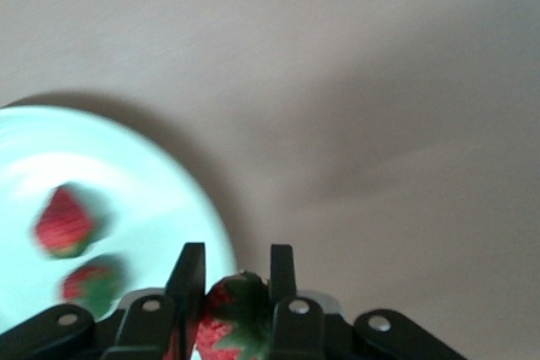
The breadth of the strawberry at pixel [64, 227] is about 2.7 centimeters.
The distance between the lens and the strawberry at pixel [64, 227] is 24.0 centimeters.
